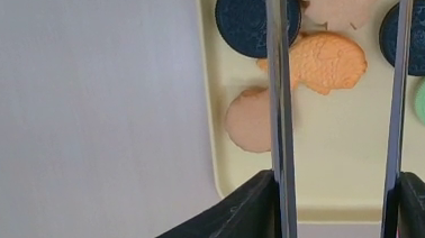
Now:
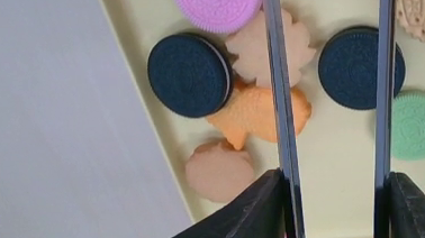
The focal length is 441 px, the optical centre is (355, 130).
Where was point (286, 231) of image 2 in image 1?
on the gripper
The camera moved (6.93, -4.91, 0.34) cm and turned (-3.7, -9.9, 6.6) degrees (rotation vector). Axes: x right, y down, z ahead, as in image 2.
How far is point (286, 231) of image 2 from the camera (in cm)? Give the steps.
Same point in image 1: it moves with the camera, so can't triangulate
Depth ≈ 13.6 cm
